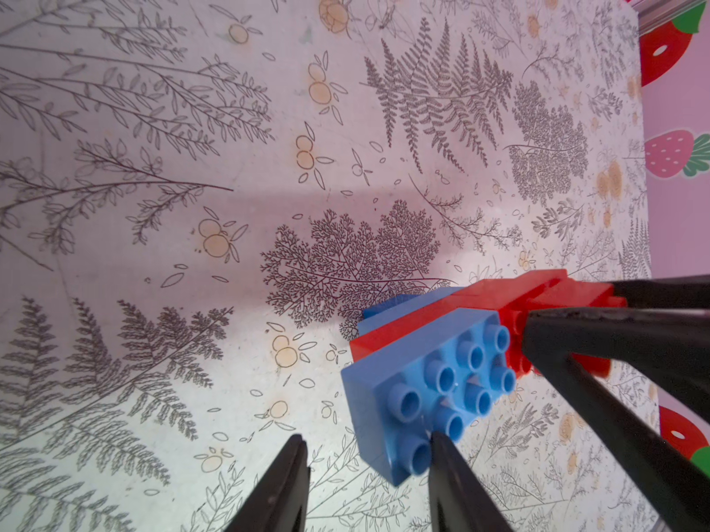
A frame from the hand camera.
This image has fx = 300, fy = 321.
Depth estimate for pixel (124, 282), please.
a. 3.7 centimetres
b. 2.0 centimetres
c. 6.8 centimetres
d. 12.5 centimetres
d
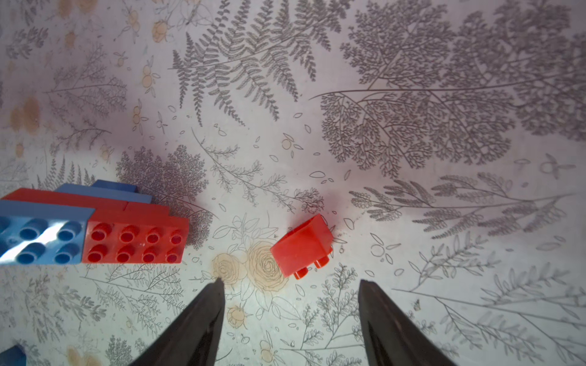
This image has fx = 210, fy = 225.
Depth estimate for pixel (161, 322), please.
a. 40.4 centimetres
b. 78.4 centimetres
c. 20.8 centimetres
c
